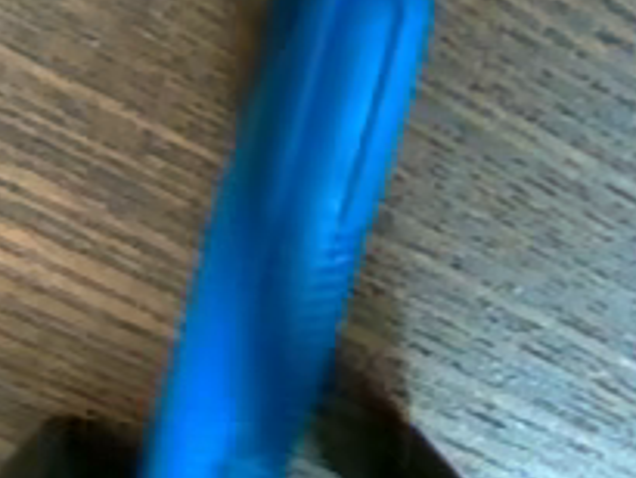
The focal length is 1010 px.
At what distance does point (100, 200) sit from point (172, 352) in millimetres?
17

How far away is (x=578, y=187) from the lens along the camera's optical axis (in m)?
0.09

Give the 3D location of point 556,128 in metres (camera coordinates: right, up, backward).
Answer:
(0.019, 0.009, -0.084)

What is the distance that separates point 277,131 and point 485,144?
0.066 feet

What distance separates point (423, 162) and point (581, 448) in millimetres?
36

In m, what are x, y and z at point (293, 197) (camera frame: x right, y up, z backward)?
(-0.002, 0.003, -0.074)

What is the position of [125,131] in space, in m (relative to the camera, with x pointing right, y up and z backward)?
(-0.016, 0.009, -0.080)

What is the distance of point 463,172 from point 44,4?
3.7 centimetres

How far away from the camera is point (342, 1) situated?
0.07m

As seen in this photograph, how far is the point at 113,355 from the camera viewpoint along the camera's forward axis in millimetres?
92

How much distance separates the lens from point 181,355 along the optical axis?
8.4cm

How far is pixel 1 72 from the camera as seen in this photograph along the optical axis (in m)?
0.08

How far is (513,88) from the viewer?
8.1cm

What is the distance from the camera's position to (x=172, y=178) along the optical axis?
0.272 feet

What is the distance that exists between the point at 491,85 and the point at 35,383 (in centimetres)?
4.9

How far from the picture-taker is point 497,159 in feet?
0.28

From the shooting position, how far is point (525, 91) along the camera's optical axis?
8.2 cm
